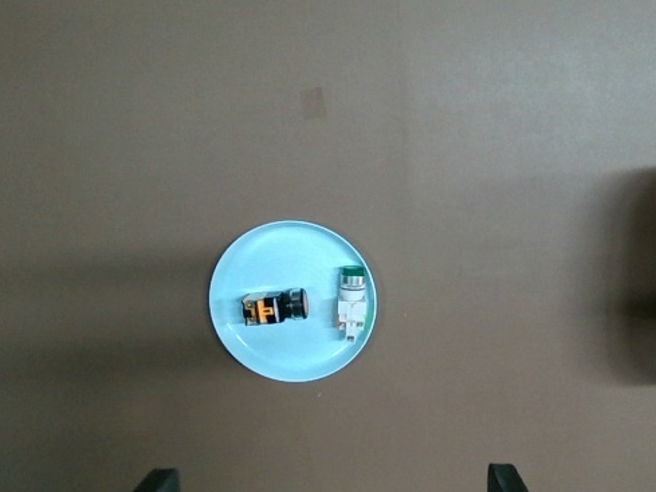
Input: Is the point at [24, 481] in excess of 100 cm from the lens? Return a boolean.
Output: False
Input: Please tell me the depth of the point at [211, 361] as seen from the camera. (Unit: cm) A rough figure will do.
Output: Approximately 61 cm
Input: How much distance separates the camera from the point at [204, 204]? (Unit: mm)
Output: Approximately 584 mm
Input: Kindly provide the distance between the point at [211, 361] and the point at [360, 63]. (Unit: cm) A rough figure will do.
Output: Approximately 37 cm
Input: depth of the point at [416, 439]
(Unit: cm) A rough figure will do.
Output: Approximately 61 cm
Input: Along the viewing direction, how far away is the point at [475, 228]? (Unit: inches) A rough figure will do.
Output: Approximately 22 in
